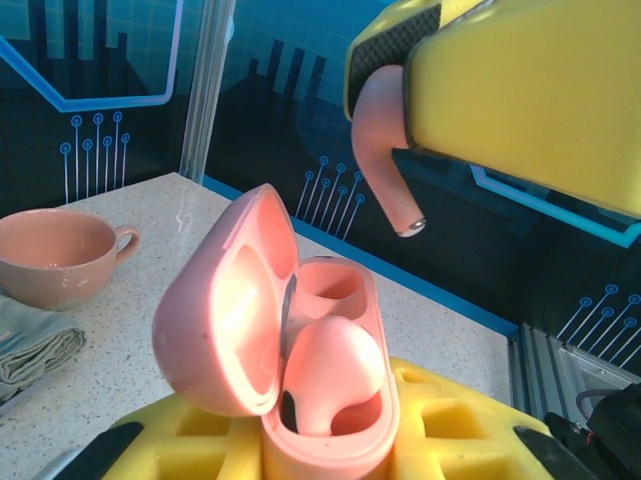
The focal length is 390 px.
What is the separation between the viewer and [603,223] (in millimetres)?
604

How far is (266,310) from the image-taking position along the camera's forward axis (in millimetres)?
67

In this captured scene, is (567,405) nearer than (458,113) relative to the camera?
No

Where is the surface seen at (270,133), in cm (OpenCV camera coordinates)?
(-9.6, -20.6, 75.9)

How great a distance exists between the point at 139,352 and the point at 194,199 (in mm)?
373

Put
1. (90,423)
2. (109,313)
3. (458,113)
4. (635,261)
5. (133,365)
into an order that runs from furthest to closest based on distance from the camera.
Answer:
(635,261) > (109,313) > (133,365) > (90,423) > (458,113)

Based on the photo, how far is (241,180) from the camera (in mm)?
823

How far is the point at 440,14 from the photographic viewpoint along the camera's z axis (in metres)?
0.076

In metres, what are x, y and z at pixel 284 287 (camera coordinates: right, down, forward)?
(-0.007, 0.010, 0.080)

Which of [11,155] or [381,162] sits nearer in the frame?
[381,162]

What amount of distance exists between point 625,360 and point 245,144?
2.600 feet

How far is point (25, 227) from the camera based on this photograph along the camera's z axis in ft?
1.387

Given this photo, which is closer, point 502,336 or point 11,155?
point 11,155

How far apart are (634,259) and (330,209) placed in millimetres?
510

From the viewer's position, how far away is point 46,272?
1.203 feet

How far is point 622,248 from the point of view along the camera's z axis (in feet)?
1.987

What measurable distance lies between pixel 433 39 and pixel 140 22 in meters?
0.671

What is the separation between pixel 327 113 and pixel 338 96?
0.036 m

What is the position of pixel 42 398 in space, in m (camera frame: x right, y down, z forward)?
(-0.246, 0.141, 0.341)

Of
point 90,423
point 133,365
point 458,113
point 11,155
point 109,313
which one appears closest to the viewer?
point 458,113

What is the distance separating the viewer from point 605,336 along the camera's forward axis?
65.8 cm

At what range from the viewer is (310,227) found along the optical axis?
0.793 m

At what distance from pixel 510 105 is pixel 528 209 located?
0.662 m
